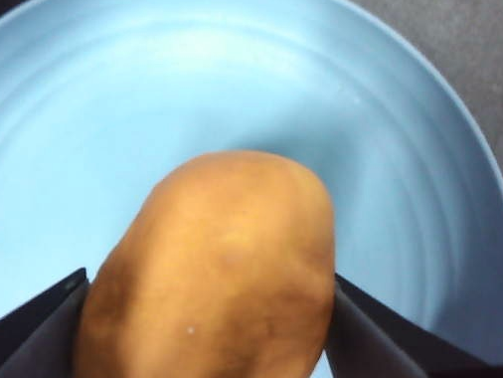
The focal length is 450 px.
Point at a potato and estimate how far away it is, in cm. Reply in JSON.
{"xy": [215, 245], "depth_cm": 9.5}
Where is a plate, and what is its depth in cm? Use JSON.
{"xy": [176, 76], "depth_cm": 16.0}
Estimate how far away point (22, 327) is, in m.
0.100
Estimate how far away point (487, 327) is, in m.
0.138
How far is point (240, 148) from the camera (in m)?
0.157
